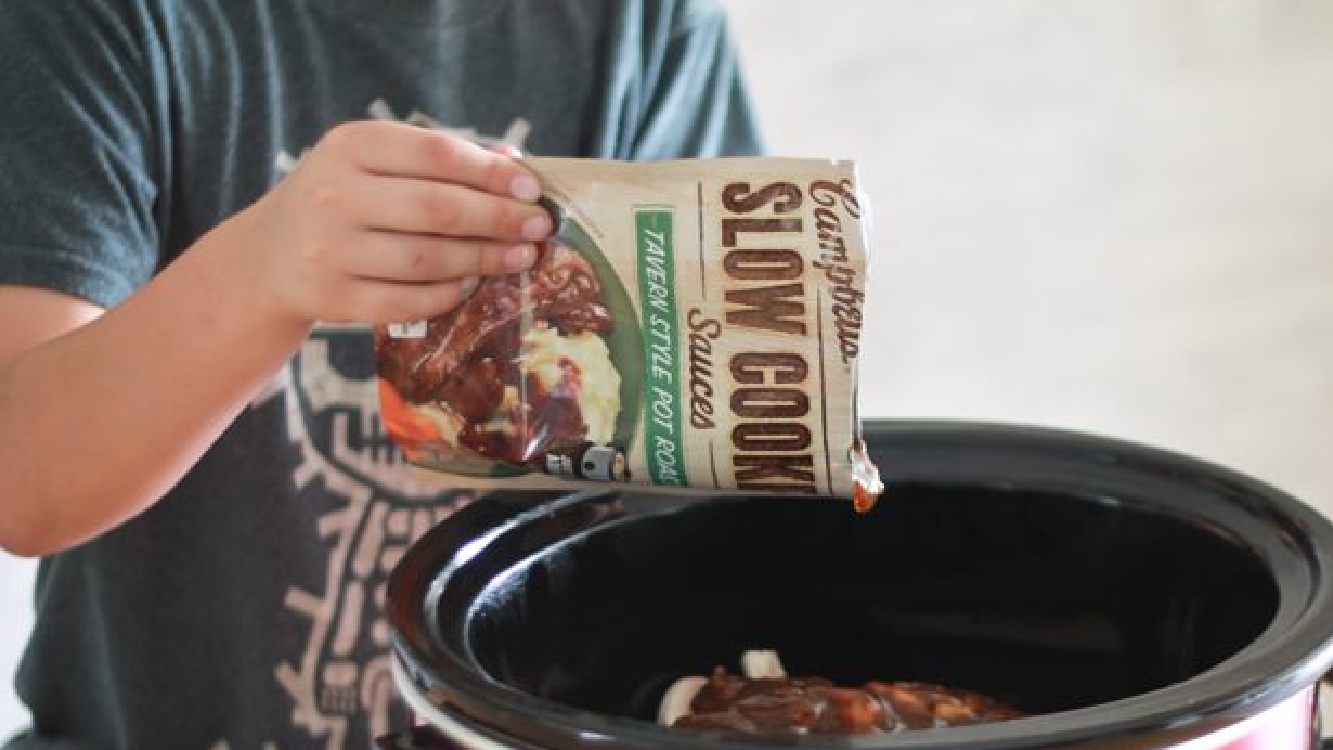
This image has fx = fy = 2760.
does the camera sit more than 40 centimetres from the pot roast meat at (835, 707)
yes

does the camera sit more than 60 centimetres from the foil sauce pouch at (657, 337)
yes

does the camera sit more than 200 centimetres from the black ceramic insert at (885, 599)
no

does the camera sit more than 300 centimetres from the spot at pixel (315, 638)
no

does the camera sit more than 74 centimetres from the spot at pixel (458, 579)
yes

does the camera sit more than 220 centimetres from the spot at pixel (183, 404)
no

